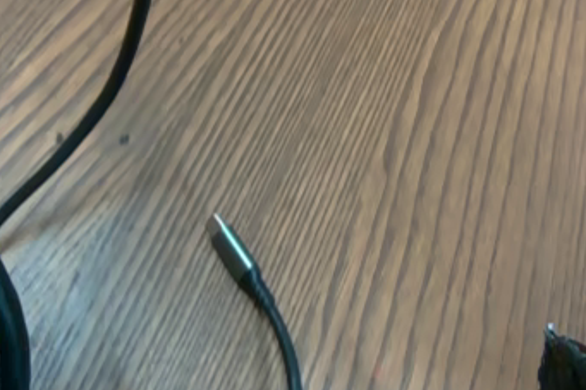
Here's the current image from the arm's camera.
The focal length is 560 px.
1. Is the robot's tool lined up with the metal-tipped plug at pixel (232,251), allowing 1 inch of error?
no
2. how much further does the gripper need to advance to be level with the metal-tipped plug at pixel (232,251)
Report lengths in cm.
11.9
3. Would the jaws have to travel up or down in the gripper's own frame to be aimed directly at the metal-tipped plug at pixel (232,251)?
down
